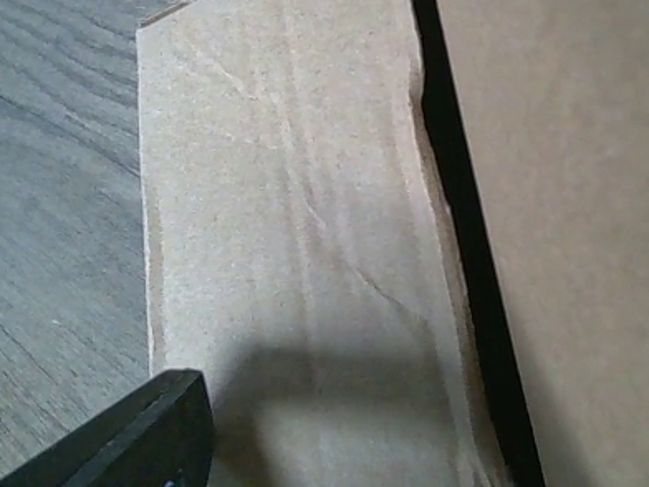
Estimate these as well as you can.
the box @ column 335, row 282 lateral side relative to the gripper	left
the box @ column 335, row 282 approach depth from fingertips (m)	0.007
